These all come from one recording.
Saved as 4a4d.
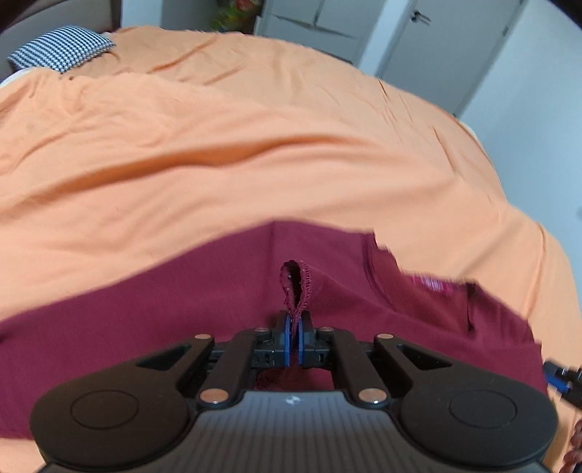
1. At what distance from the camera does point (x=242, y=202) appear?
0.286 m or so.
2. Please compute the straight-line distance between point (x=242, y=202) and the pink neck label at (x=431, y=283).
That's roughly 0.233 m.
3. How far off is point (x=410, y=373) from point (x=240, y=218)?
Close to 0.235 m.
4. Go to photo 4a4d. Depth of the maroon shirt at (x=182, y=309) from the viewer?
0.197 m.
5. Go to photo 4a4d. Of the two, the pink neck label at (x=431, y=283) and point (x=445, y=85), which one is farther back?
Point (x=445, y=85), by depth.
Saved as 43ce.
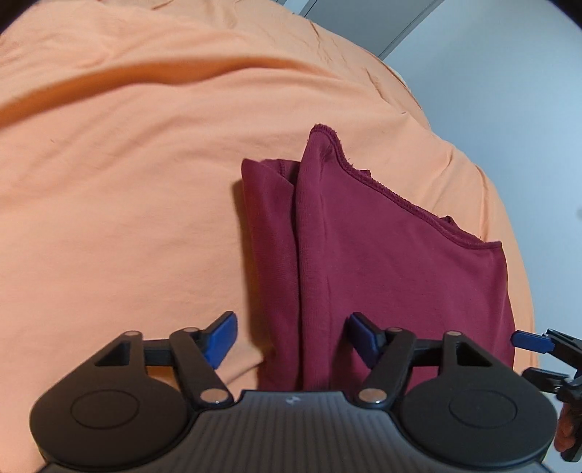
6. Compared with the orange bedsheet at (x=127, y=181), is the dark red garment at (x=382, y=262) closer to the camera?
No
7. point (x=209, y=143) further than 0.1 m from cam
Yes
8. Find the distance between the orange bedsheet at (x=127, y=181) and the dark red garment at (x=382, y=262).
My estimate is 0.195 m.
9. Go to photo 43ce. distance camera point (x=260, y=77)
About 0.268 m from the camera.
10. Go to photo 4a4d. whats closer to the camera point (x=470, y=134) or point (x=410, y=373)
Point (x=410, y=373), by the look of it.
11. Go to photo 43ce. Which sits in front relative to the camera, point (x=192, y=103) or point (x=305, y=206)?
Point (x=305, y=206) is nearer.
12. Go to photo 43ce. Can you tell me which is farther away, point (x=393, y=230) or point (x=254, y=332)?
Point (x=393, y=230) is more distant.
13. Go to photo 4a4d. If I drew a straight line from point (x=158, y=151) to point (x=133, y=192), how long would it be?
Looks like 0.060 m.
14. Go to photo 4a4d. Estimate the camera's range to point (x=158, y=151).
The depth is 0.281 m.
